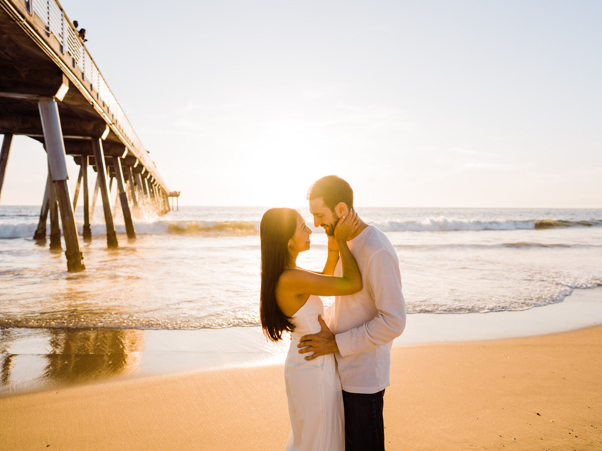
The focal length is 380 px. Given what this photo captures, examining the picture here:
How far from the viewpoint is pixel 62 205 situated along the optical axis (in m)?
9.48

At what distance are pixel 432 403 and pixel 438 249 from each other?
13.1 m

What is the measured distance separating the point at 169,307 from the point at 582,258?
13.3m

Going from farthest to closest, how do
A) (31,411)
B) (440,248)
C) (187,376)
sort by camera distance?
(440,248), (187,376), (31,411)

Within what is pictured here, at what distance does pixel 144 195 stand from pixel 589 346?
1313 inches

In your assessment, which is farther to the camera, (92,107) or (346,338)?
(92,107)

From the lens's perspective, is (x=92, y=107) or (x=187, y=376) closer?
(x=187, y=376)

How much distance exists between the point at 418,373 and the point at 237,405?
1.80m

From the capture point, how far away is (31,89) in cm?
891

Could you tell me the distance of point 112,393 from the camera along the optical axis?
343cm

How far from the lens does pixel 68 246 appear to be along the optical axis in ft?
31.8

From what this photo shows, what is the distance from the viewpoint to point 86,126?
1333 cm

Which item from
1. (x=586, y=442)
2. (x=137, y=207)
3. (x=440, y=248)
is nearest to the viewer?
(x=586, y=442)

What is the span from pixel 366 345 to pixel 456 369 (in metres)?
2.62

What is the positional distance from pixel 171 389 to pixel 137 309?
3193mm

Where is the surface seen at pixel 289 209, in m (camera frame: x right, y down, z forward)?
(-0.06, -0.08, 2.02)

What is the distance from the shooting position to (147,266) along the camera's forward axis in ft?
36.3

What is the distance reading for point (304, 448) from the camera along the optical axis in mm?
1883

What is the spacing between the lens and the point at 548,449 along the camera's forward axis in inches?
99.4

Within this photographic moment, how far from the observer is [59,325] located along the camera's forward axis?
5.39 meters

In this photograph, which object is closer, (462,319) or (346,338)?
(346,338)

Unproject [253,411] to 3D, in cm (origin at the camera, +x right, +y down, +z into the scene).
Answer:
(-38, 149, 311)

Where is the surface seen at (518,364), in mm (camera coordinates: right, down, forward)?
(2291, 1467, 3964)
